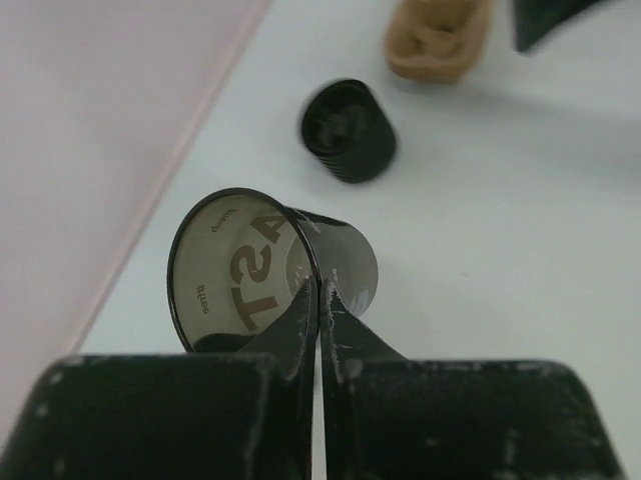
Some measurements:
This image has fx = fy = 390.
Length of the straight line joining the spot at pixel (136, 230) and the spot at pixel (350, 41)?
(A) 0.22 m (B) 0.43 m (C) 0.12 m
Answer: (B)
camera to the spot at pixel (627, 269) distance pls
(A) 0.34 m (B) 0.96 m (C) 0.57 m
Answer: (A)
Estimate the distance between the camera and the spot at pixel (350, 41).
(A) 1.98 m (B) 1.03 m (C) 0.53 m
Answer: (C)
